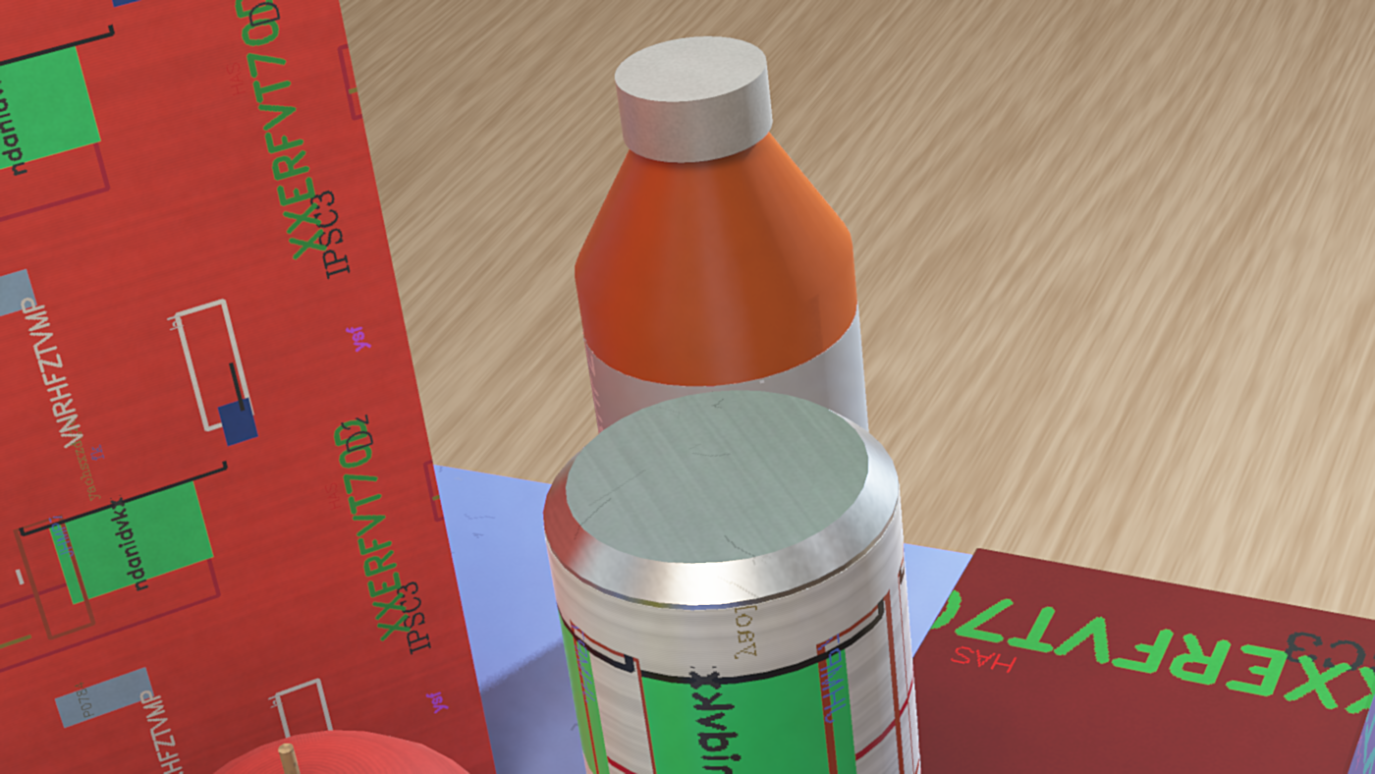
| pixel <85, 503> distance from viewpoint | 409 millimetres. |
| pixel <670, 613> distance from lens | 325 millimetres. |
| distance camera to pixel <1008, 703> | 450 millimetres. |
